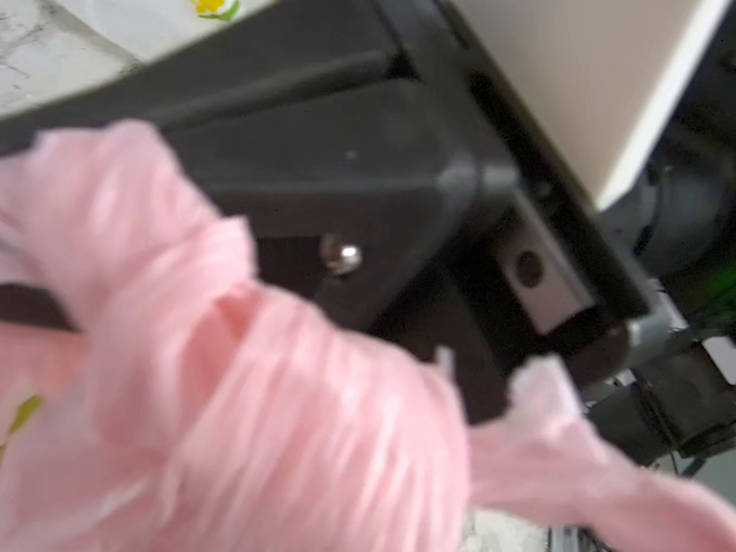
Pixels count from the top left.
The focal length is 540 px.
Could you estimate how far the point at (541, 270) is from the camera? around 8.2 centimeters
How far into the scene is the point at (188, 85), counting from the camera? around 6.9 centimeters
How far is the point at (332, 209) from me, looking through this camera? around 6.9 centimeters
Compare the depth of the point at (144, 232) and the point at (734, 439); which is closer to the camera? the point at (144, 232)
What distance separates the point at (734, 439) from the point at (171, 168)? around 49.7 centimeters
distance from camera to the point at (455, 193)? around 7.3 centimeters
How far from the camera would you say the point at (171, 168) is? around 6.0 centimeters
